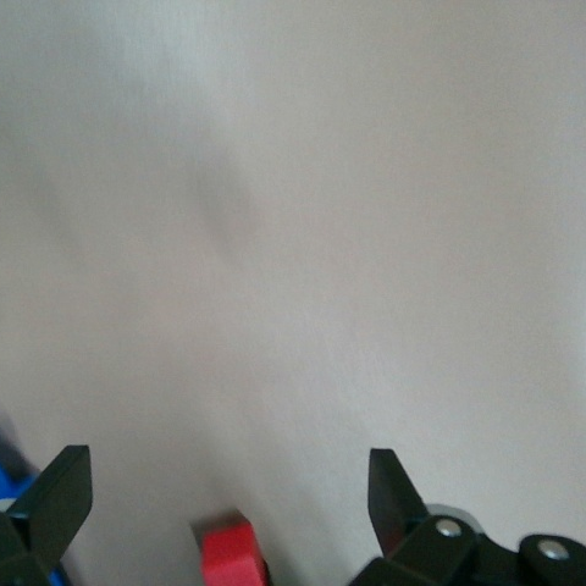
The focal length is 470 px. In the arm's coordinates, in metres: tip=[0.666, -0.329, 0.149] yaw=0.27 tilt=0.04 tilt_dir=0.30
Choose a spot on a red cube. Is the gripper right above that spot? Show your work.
Red cube: at (231, 557)
Going straight down, the gripper lands at: (234, 372)
Offset right in the image ≈ -0.005 m
Offset up in the image ≈ -0.120 m
Image right, in the arm's axes = (cos(yaw), sin(yaw)) = (cos(0.27), sin(0.27)) = (0.964, 0.267)
Image up, in the arm's axes = (-sin(yaw), cos(yaw)) = (-0.267, 0.964)
Move = offset right × image right + offset up × image up = -0.005 × (0.964, 0.267) + (-0.120) × (-0.267, 0.964) = (0.027, -0.117) m
New position = tip + move = (0.666, -0.329) + (0.027, -0.117) = (0.693, -0.446) m
Length of the move = √(0.027² + (-0.117)²) = 0.120 m
Lined up (within 0.02 m)? 0.120 ≥ 0.02, so no
